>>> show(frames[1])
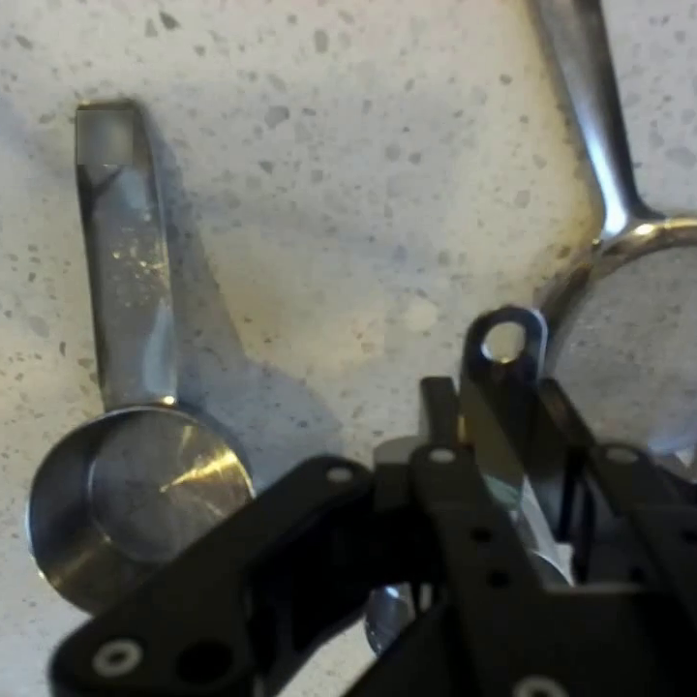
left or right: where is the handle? left
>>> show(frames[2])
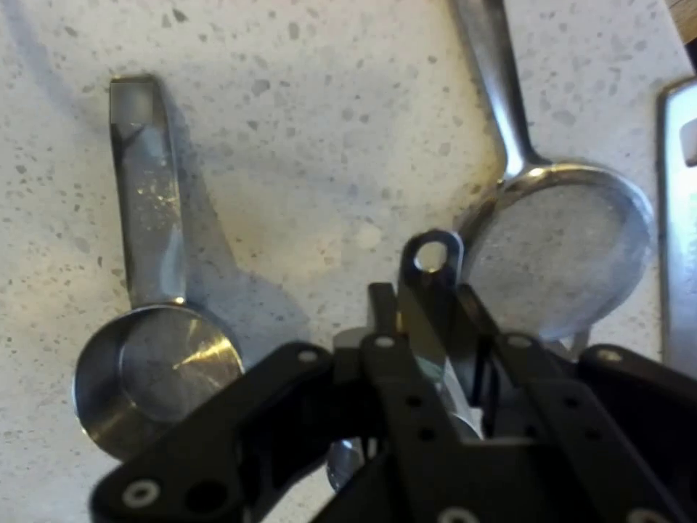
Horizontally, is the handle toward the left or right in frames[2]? left
